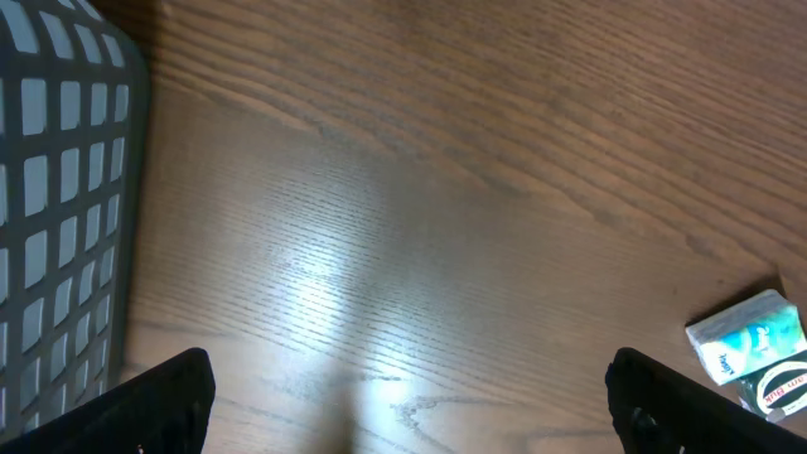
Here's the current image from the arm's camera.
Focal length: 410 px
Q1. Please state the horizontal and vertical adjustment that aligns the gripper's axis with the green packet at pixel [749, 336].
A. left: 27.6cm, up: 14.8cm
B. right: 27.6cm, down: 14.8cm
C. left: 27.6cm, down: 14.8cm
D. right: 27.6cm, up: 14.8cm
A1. B.

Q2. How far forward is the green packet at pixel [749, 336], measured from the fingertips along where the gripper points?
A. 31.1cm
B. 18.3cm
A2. B.

